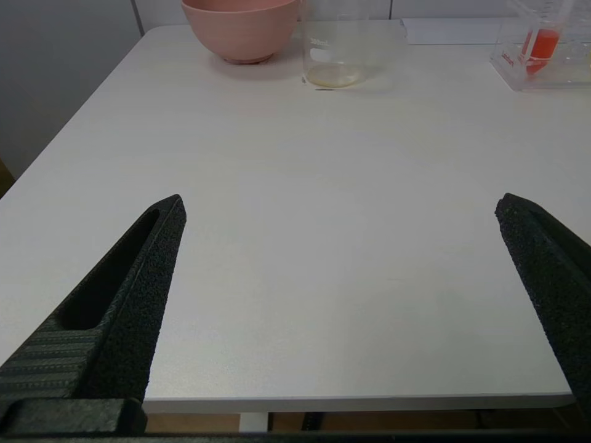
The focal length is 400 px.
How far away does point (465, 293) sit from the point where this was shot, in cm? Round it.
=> Somewhere near 25 centimetres.
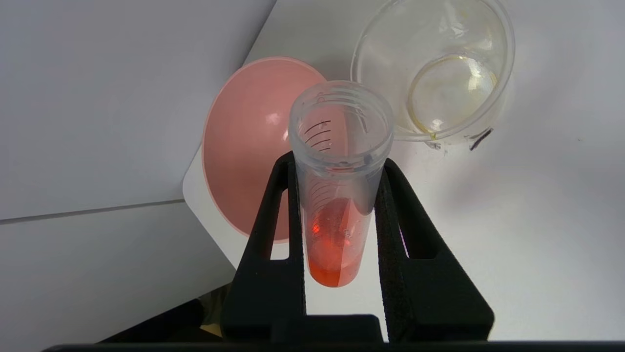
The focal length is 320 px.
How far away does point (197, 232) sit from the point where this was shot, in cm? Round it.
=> Somewhere near 56 centimetres.
